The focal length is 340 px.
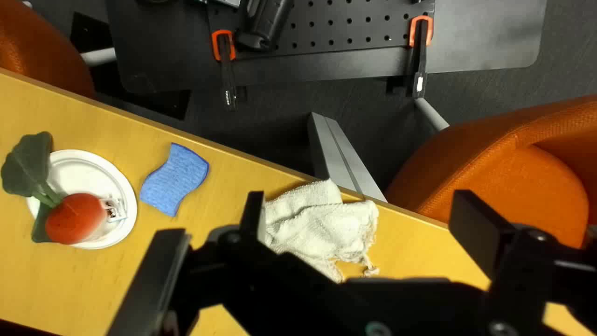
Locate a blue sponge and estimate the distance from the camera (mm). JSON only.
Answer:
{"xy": [176, 179], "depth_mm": 536}

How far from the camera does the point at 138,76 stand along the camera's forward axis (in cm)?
49.0

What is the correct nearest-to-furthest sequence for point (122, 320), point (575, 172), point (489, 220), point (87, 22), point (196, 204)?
point (122, 320) < point (489, 220) < point (196, 204) < point (575, 172) < point (87, 22)

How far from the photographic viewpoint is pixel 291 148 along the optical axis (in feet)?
4.303

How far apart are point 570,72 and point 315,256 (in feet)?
4.114

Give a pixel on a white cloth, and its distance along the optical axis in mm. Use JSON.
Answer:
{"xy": [322, 224], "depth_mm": 540}

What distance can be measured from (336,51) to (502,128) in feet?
1.288

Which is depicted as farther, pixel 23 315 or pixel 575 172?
pixel 575 172

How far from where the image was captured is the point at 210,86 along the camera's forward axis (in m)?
0.493

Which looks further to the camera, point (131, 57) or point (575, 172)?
point (575, 172)

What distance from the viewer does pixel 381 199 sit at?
63.5 cm

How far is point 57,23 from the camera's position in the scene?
3.840 ft

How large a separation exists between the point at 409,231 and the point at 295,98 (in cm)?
79.2

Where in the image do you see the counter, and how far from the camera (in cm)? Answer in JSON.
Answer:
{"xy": [224, 186], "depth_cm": 55.4}

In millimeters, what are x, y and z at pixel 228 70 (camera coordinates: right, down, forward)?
(-93, -131, 458)

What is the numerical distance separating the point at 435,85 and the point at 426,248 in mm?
833

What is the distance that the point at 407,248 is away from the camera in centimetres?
59.1

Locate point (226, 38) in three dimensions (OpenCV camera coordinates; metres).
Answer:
(-0.095, -0.173, 0.456)

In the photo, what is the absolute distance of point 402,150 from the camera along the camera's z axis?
4.310ft

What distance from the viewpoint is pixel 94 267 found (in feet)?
1.972
